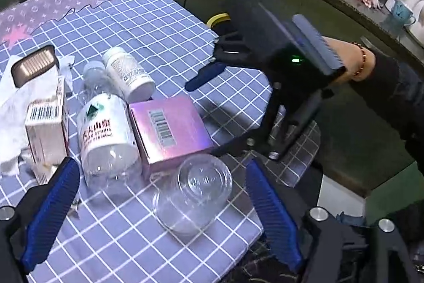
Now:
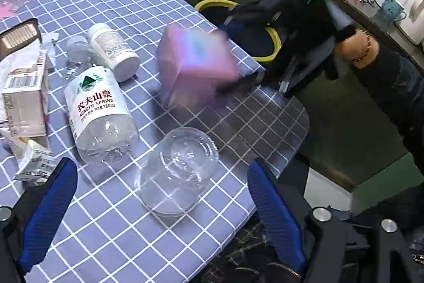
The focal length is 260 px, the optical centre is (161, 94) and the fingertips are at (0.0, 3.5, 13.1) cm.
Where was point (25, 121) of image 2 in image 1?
[47, 149]
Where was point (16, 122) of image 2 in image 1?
[39, 150]
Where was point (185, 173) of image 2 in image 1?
[201, 194]
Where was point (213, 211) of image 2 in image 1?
[227, 229]
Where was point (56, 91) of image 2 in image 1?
[74, 115]
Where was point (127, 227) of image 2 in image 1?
[146, 246]
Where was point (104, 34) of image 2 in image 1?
[120, 59]
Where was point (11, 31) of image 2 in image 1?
[28, 58]
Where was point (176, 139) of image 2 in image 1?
[192, 165]
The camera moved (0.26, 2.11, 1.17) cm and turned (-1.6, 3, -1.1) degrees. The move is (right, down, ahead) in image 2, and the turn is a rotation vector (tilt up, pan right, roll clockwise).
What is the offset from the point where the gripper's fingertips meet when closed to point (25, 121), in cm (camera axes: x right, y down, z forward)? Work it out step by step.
Match in image 1: (47, 149)
Lens distortion: too large to triangulate
Depth by eye ≈ 21.9 cm
Right of the camera ≈ -12.8 cm
Down from the camera ≈ 2.6 cm
Offset = (right, down, depth) - fingertips = (-12.8, 2.6, 21.9) - (0.0, 3.5, 13.1) = (-12.8, -0.9, 8.8) cm
If I closed now, would that point be between the fingertips? no
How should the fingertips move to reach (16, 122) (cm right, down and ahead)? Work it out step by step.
Match in image 1: (39, 150)
Lens distortion: too large to triangulate
Depth by eye ≈ 21.6 cm
Right of the camera ≈ -13.7 cm
Down from the camera ≈ 2.7 cm
Offset = (right, down, depth) - fingertips = (-13.7, 2.7, 21.6) - (0.0, 3.5, 13.1) = (-13.7, -0.8, 8.5) cm
If I closed now, would that point be between the fingertips? no
